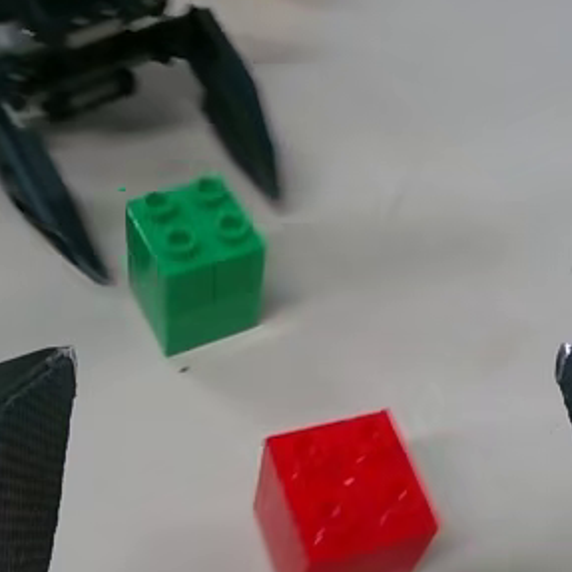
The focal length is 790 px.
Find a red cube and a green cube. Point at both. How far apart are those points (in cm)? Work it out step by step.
Red cube: at (347, 525), depth ~ 16.6 cm
Green cube: at (198, 252), depth ~ 21.1 cm
Gap across the image ~ 6.9 cm
Depth gap = 21.1 - 16.6 = 4.5 cm
Straight-line distance = sqrt(gap across the image**2 + depth gap**2) = sqrt(6.9**2 + 4.5**2) = 8.2 cm
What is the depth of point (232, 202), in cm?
22.4
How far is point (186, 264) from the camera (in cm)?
20.9
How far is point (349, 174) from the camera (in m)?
0.284
